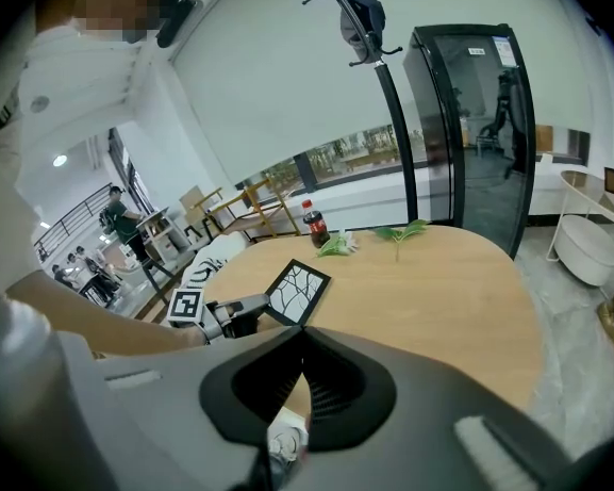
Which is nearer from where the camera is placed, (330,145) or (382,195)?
(382,195)

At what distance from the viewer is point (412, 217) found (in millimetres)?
688

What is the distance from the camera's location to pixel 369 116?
852 mm

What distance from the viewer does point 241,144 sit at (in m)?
1.33

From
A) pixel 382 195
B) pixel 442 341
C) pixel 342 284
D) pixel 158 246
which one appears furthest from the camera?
pixel 158 246

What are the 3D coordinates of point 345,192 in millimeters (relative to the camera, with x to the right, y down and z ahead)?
(277, -385, 1119)

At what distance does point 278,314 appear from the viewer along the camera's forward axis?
1.025ft

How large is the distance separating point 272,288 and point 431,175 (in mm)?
977

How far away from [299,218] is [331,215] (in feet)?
0.96

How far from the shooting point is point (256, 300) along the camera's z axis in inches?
11.58

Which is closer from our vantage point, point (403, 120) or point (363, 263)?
point (363, 263)

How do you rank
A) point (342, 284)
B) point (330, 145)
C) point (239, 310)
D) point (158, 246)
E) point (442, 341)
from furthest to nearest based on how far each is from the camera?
point (158, 246)
point (330, 145)
point (342, 284)
point (239, 310)
point (442, 341)

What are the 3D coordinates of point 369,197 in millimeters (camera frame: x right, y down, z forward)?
(422, -322, 1024)

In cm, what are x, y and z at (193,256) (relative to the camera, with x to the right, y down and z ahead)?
(-166.8, 15.4, 207.1)

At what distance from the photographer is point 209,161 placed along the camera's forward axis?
146.7 cm

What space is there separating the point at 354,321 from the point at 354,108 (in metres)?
1.21

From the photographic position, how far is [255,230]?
5.345 feet

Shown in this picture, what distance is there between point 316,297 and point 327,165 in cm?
127.3

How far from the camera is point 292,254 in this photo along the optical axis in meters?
0.58

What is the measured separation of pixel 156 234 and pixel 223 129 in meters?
2.35

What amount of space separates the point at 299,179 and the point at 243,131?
695 mm

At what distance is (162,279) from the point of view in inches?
44.95

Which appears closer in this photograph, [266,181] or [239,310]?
[239,310]
